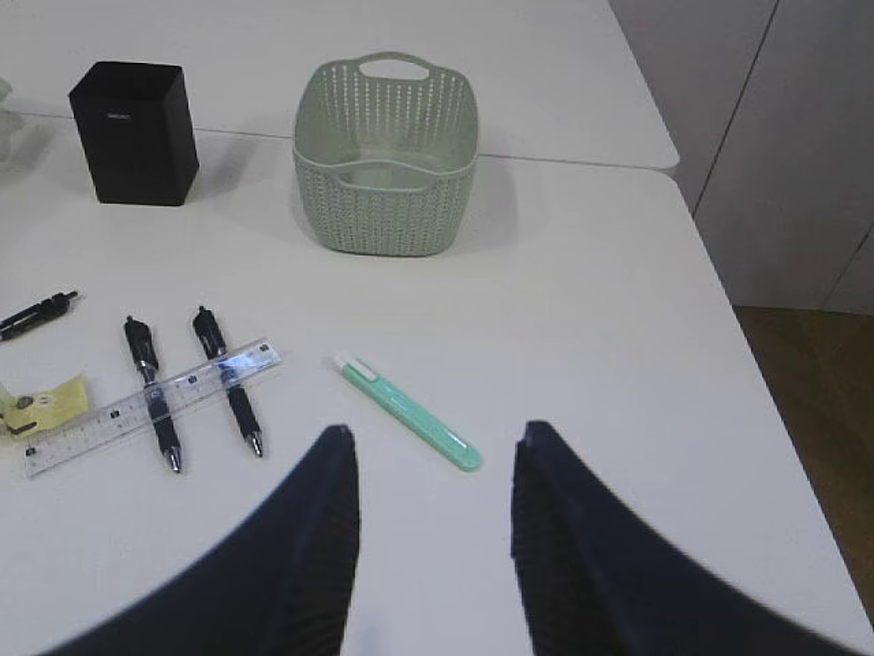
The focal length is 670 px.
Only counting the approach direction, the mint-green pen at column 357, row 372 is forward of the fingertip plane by 30.5 cm.
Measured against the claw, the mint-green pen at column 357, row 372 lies left.
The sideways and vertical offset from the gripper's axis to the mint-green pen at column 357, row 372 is 4.7 cm to the left and 16.4 cm down.
